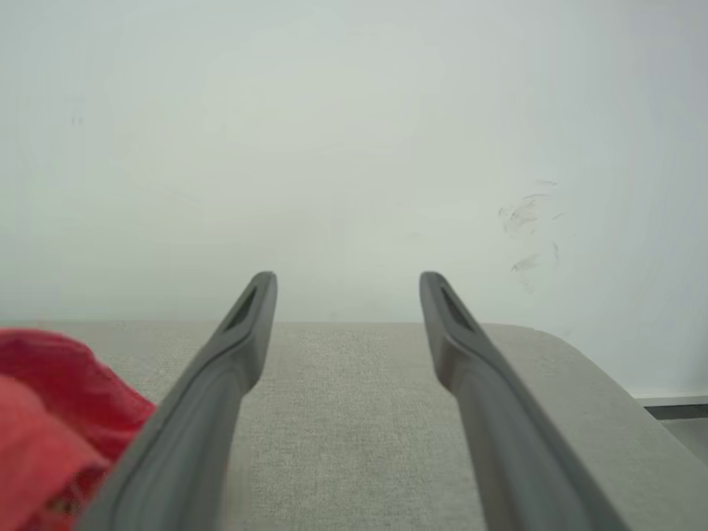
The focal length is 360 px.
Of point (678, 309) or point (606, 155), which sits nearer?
point (606, 155)

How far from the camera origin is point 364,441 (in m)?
0.280

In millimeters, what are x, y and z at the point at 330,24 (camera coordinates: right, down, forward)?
(-33, -340, 498)

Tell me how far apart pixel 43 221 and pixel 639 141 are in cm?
98.8

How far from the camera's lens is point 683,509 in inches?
9.62

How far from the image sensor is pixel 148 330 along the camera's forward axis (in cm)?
42.4

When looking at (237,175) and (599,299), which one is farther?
(599,299)

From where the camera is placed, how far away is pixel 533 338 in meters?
0.471

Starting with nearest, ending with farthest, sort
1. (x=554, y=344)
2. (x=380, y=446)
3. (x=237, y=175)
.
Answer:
(x=380, y=446) < (x=554, y=344) < (x=237, y=175)

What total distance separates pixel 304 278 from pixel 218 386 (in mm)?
557

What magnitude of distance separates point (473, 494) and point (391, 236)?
0.418 metres

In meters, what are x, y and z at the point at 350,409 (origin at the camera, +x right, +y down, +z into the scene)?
(-0.003, 0.124, 0.310)

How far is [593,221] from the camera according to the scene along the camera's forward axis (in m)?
0.619

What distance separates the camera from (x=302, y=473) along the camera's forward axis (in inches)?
9.88

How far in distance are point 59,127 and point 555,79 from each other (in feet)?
2.490

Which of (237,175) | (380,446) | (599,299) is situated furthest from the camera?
(599,299)

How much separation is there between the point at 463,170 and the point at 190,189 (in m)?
0.437

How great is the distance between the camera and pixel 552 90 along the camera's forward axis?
544 millimetres

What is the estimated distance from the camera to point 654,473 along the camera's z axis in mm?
274

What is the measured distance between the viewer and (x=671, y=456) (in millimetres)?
293

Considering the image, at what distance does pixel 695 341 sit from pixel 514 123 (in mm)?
605

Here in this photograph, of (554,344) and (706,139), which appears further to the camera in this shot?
(706,139)

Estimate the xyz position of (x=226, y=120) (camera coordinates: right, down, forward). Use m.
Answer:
(-0.193, -0.219, 0.533)
